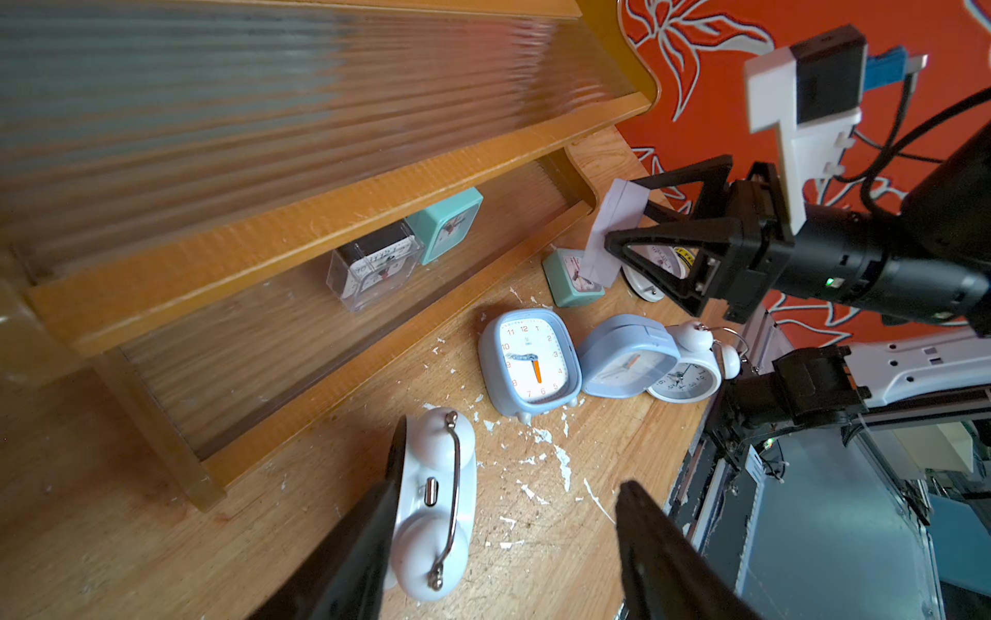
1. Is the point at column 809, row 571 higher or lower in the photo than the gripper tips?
lower
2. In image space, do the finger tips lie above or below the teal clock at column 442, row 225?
below
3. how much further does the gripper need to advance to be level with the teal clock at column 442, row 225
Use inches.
~8.4 inches
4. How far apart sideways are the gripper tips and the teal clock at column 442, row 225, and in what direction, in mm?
47 millimetres to the left
